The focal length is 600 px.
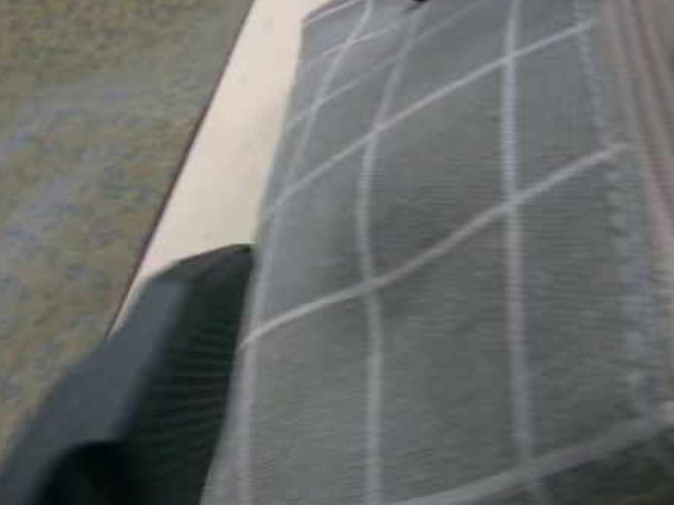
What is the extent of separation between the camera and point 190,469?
7.2cm

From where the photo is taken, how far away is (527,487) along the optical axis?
0.231ft

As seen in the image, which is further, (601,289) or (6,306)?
(6,306)

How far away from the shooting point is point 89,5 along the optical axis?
0.439m

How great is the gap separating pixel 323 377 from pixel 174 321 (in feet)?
0.119

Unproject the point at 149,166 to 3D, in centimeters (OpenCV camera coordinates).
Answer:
(-9.3, -4.3, 30.7)

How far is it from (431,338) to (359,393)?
1.5 cm

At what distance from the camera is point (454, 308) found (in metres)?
0.088

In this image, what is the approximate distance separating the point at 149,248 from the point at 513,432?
0.754 feet

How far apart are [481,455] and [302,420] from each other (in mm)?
36

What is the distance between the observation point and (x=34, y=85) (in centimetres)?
43.6

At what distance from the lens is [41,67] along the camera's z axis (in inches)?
17.30

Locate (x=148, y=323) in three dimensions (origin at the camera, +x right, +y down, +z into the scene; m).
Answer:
(-0.023, 0.008, 0.074)

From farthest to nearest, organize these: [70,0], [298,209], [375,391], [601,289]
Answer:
[70,0], [298,209], [375,391], [601,289]

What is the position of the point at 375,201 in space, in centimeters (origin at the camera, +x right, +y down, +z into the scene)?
(0.7, -1.0, 11.1)

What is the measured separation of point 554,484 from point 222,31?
1.115 feet

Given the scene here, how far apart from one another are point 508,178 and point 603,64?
0.026 m

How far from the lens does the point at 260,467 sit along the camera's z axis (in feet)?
0.337

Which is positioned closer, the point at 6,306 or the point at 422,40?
the point at 422,40

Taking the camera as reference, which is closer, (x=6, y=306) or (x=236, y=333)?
(x=236, y=333)

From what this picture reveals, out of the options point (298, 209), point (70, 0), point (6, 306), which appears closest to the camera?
point (298, 209)

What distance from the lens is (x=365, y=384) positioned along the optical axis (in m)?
0.096

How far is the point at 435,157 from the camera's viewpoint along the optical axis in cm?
10.5
